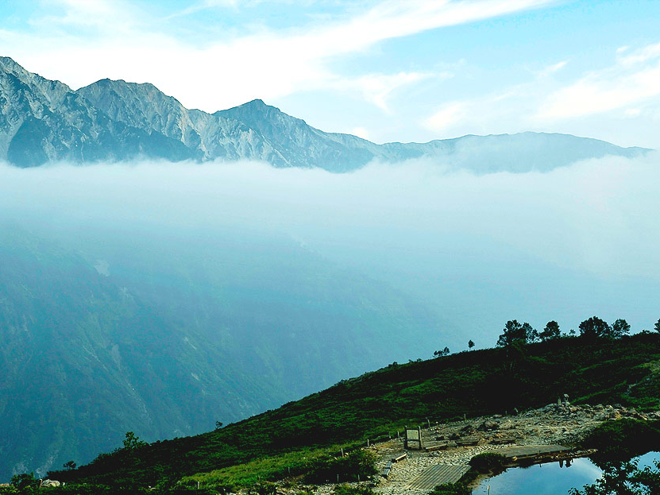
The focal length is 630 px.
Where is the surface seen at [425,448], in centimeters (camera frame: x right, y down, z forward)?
(1051, 2228, 6998)

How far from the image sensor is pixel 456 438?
240ft

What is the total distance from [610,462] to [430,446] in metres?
20.6

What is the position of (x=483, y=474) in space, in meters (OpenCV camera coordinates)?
(14.24, 21.15, 58.94)

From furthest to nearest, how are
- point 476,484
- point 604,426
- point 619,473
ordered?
point 604,426, point 476,484, point 619,473

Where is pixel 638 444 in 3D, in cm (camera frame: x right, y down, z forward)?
(3084, 1971, 6389)

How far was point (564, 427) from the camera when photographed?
72722 mm

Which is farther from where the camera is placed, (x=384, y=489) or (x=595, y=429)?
(x=595, y=429)

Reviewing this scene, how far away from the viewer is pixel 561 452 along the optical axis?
6268 cm

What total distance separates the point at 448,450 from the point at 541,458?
1022 cm

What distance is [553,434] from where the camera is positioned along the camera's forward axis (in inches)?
2752

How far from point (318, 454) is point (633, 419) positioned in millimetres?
35206

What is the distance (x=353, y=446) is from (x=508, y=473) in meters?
21.2

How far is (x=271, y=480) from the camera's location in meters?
61.4

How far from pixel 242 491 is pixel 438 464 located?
63.7 ft

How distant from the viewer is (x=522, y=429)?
7452cm

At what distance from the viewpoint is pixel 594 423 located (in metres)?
71.7

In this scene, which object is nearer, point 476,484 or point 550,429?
point 476,484

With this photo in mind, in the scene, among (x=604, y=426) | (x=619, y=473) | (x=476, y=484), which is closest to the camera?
(x=619, y=473)

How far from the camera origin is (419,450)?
2730 inches

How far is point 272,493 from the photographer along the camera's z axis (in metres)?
56.2

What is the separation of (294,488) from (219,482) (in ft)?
27.4

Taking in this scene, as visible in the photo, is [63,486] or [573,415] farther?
[573,415]
